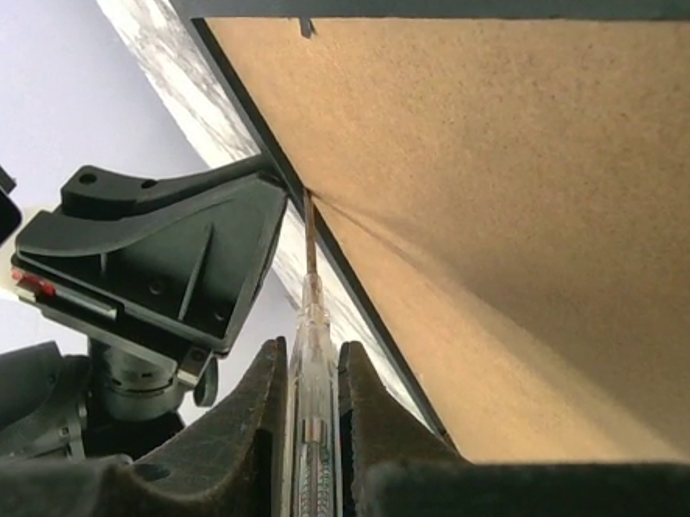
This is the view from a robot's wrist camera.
### I'd like the distance from the camera to pixel (380, 232). Tell me briefly.
Maybe 172 mm.

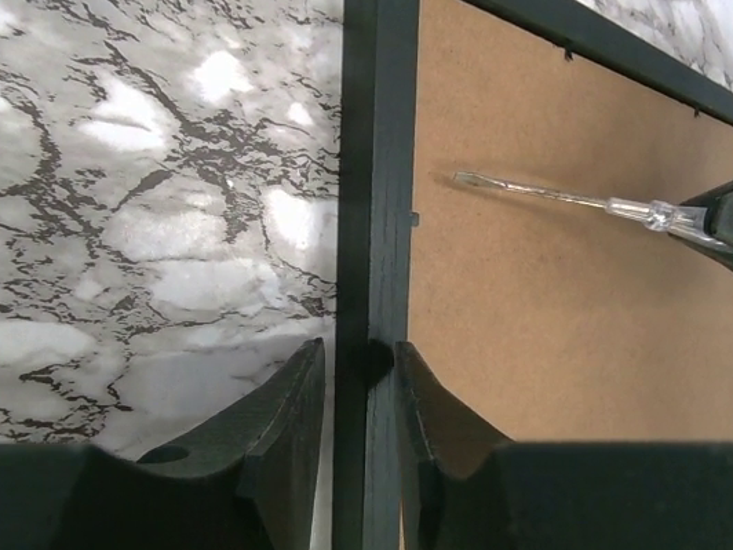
### I'd like the distance from the camera to pixel (332, 186). Tell me briefly.
Maybe 154 mm.

